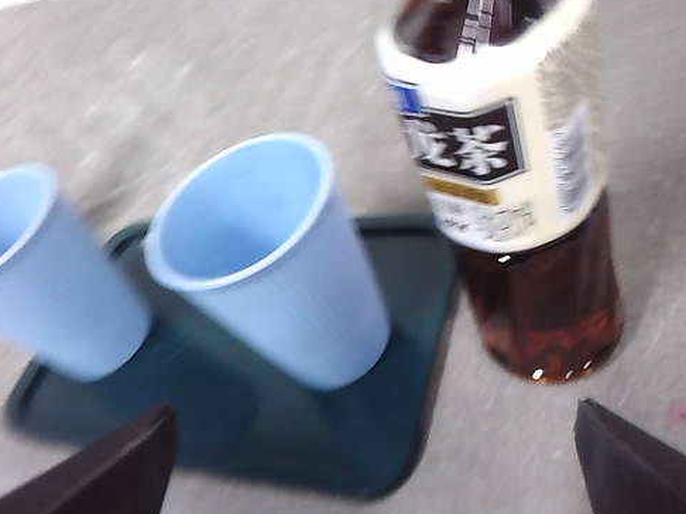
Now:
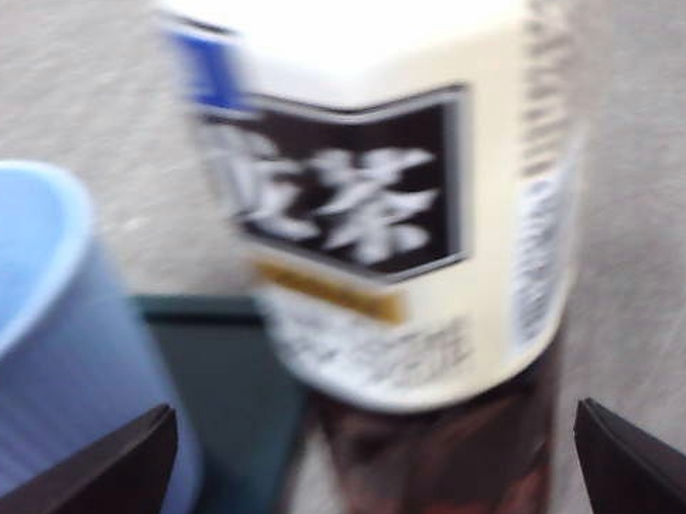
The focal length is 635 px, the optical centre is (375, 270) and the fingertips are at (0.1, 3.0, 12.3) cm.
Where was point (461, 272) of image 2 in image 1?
[525, 177]
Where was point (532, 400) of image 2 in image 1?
[583, 256]
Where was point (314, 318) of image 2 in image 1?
[455, 206]
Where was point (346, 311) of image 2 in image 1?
[470, 201]
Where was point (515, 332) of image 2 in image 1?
[560, 208]
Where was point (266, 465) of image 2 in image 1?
[430, 321]
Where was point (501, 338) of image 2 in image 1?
[553, 211]
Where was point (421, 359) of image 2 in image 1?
[510, 224]
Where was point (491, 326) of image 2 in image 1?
[546, 205]
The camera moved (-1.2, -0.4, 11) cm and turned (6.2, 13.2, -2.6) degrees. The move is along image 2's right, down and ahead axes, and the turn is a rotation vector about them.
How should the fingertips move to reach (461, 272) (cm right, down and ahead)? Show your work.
Same point in image 1: (525, 177)
Lens distortion: small
With the camera's turn undone = (525, 177) rotated by (-6.2, -13.2, 2.6) degrees = (378, 252)
Parallax in x = 378 - 461 = -83 px
Pixels from centre = 378 - 375 = 3 px
Depth = (focal length · move right - pixels from centre · move ahead) / parallax = (635 · (-1.2) - 3 · 11) / (-83) = (-762 - 33) / (-83) = -795 / (-83) = 9.6 cm
Right of the camera = (x - centre x) · depth / focal length = (461 - 375) · 9.6 / 635 = 1.3 cm
Down from the camera = (y - centre y) · depth / focal length = (272 - 270) · 9.6 / 635 = 0.0 cm
Offset = (right, down, depth) - fingertips = (1.3, 0.0, 9.6) - (0.1, 3.0, 12.3) = (1.2, -3.0, -2.7) cm
Between the fingers? no
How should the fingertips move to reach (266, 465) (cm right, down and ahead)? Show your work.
Same point in image 1: (430, 321)
Lens distortion: small
With the camera's turn undone = (430, 321) rotated by (-6.2, -13.2, 2.6) degrees = (279, 391)
Parallax in y = 391 - 465 = -74 px
Pixels from centre = 391 - 270 = 121 px
Depth = (focal length · move down - pixels from centre · move ahead) / parallax = (635 · (-0.4) - 121 · 11) / (-74) = (-254 - 1331) / (-74) = -1585 / (-74) = 21.4 cm
Right of the camera = (x - centre x) · depth / focal length = (266 - 375) · 21.4 / 635 = -3.7 cm
Down from the camera = (y - centre y) · depth / focal length = (465 - 270) · 21.4 / 635 = 6.6 cm
Offset = (right, down, depth) - fingertips = (-3.7, 6.6, 21.4) - (0.1, 3.0, 12.3) = (-3.8, 3.6, 9.1) cm
Between the fingers? no
